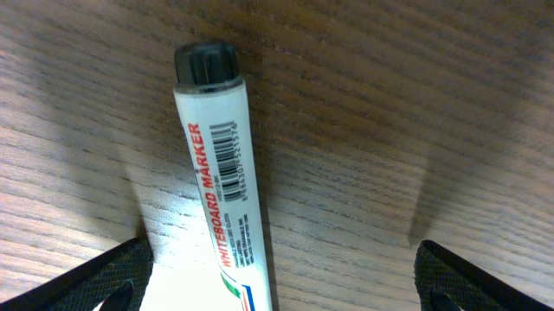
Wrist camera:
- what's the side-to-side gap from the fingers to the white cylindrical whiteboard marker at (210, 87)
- left: 1.3 centimeters
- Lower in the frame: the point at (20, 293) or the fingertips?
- the point at (20, 293)
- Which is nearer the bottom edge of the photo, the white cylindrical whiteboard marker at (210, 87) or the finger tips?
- the finger tips
